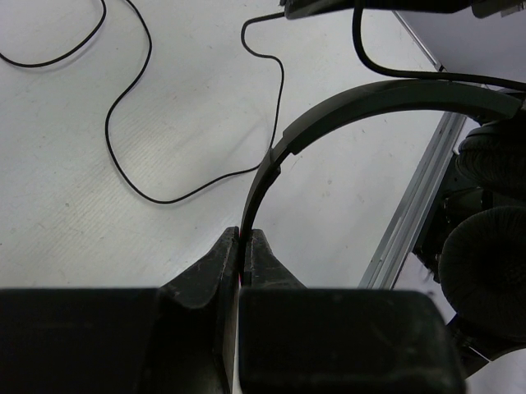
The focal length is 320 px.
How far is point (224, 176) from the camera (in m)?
0.333
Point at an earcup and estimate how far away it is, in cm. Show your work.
Pixel: (482, 258)
Opposite edges: (482, 212), (482, 327)
Apparent size = 327 - 212 = 115 px
Physical size: about 6.0 cm
Distance = focal length * physical size / apparent size = 320 * 6.0 / 115 = 16.7 cm
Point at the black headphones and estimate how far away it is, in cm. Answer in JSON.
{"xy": [491, 158], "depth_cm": 12.4}
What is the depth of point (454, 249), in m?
0.180
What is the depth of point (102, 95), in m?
0.291
